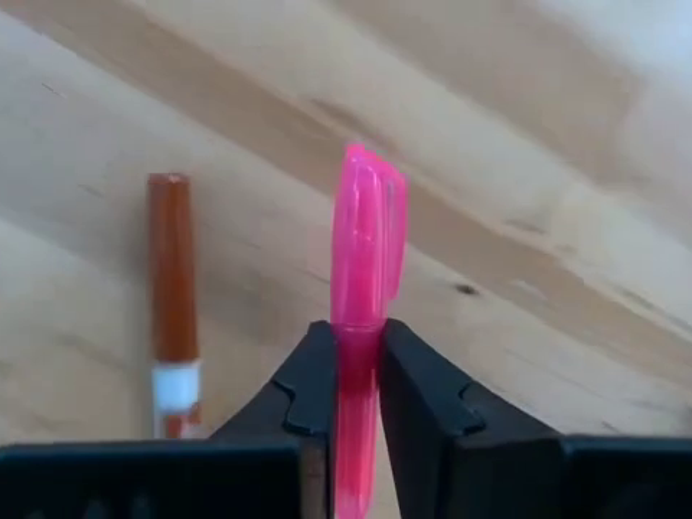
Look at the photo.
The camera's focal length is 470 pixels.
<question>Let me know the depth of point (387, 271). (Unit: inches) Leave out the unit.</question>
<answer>5</answer>
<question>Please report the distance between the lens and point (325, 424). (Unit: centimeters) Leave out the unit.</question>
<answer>6</answer>
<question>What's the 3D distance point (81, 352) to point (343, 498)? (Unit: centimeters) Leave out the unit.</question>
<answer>8</answer>
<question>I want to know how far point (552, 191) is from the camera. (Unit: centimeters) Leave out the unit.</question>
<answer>14</answer>
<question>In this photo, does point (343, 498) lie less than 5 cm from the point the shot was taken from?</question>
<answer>No</answer>
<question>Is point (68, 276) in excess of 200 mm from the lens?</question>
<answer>No</answer>
